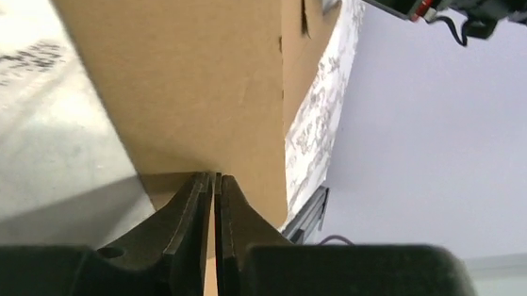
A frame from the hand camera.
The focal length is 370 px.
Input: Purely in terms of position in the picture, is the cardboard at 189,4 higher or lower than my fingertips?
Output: Higher
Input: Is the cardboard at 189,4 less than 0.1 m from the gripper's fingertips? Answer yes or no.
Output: Yes
